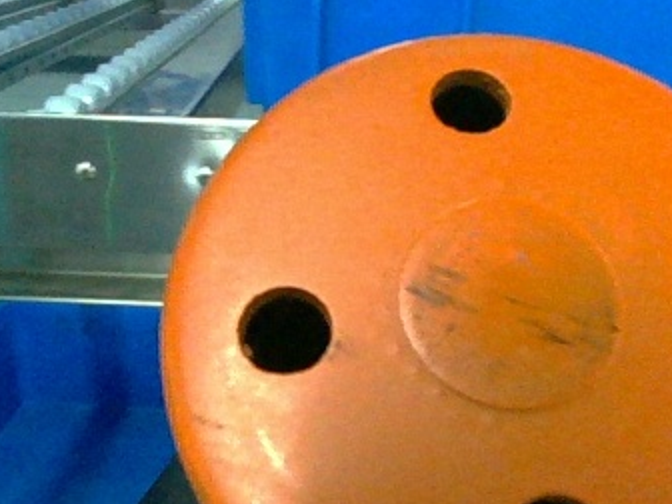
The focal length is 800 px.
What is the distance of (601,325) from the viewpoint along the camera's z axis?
7.4 centimetres

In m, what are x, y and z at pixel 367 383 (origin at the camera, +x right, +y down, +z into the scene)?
(0.003, 0.012, 0.073)

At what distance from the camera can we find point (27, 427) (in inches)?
39.64

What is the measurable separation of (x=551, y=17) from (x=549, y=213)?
300 millimetres

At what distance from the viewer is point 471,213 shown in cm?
7.8

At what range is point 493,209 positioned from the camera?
3.06 inches

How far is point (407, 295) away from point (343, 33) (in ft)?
0.974

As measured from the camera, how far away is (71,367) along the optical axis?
1033 millimetres

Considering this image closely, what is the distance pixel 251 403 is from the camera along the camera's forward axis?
7.3cm

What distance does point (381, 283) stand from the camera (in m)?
0.076

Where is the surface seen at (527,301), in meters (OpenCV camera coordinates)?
(0.017, 0.004, 0.074)

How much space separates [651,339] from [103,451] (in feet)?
3.225

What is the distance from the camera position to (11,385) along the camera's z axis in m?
1.000

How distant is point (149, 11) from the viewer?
110.1 cm

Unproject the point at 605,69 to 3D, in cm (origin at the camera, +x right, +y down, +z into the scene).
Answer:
(2.8, -1.9, 8.4)
